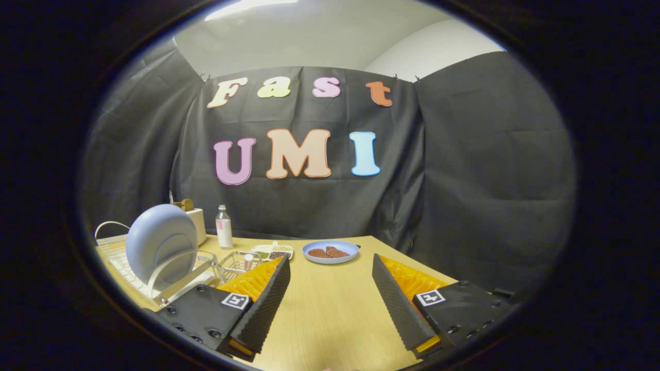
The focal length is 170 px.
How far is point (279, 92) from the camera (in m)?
0.90
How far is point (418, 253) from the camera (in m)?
0.88
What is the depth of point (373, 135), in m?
0.96
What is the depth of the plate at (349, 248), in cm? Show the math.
Physical size ~ 19.5 cm
Edges: (302, 252), (358, 252)
Apparent size = 358 - 302 = 56 px
Distance = focal length * physical size / apparent size = 170 * 19.5 / 56 = 59.2 cm
